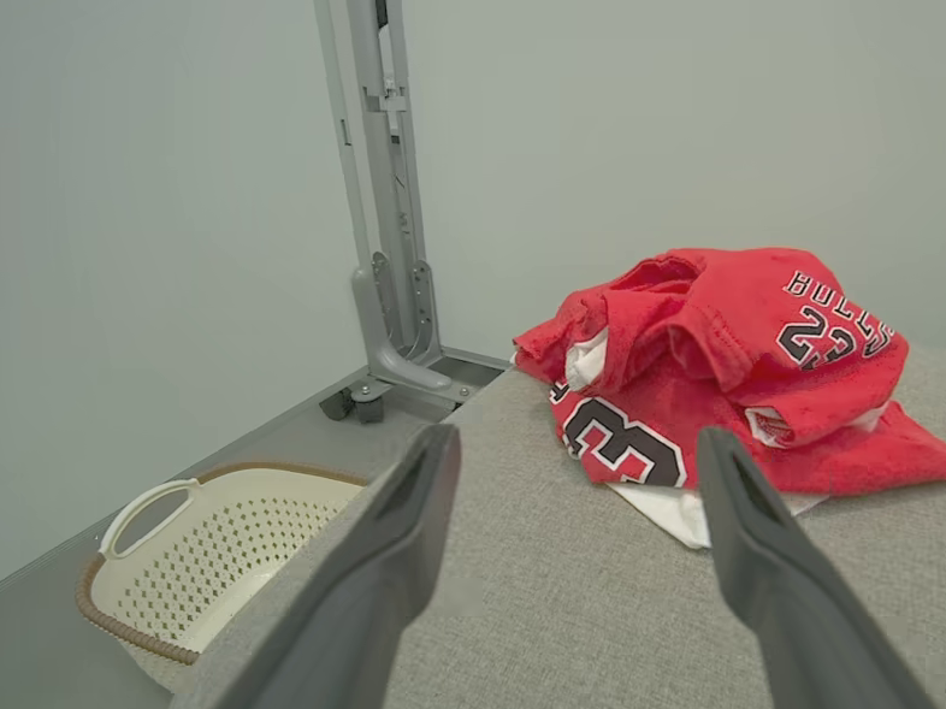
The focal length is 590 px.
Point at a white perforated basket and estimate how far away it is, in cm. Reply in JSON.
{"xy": [166, 588], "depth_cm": 61.5}
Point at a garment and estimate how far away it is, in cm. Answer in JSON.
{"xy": [728, 341], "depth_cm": 26.3}
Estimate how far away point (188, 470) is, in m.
0.758
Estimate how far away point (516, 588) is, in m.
0.262
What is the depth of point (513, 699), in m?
0.223
